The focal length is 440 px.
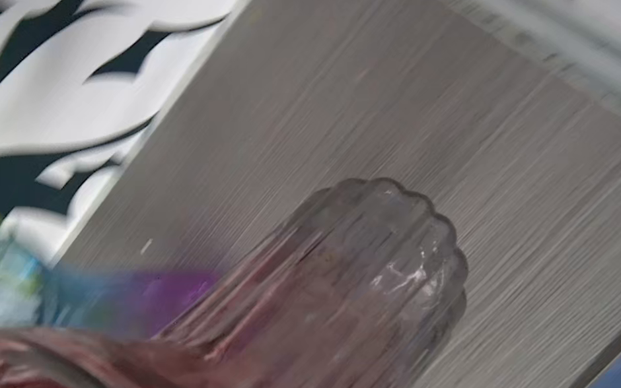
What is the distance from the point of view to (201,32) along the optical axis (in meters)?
0.560

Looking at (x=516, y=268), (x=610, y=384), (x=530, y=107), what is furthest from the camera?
(x=530, y=107)

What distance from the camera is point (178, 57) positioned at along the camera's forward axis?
1.839ft

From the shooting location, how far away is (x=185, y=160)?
52.6 centimetres

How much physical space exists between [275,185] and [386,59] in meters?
0.156

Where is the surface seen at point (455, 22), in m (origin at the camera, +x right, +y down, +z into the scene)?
(0.128, -0.140, 0.418)

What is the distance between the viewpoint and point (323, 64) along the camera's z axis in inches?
18.57

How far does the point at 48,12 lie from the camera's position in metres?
0.447

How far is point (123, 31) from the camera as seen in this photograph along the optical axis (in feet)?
1.647

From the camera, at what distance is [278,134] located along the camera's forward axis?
47.4 centimetres

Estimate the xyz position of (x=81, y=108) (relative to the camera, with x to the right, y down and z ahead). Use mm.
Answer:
(-268, -91, 520)

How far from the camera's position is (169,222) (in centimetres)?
51.4

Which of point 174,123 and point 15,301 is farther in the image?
point 174,123

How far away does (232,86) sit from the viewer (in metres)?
0.521

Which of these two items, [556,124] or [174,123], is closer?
[556,124]

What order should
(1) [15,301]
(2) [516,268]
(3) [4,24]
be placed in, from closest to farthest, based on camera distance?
1. (1) [15,301]
2. (2) [516,268]
3. (3) [4,24]

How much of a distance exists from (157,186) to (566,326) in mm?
442

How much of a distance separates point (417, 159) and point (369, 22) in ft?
0.481

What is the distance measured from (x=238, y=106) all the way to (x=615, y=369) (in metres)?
0.410

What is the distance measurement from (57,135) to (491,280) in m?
0.490

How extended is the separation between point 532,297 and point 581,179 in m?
0.090

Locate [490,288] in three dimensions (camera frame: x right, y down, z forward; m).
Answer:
(0.140, 0.071, 0.347)

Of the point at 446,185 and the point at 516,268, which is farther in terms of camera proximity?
the point at 446,185
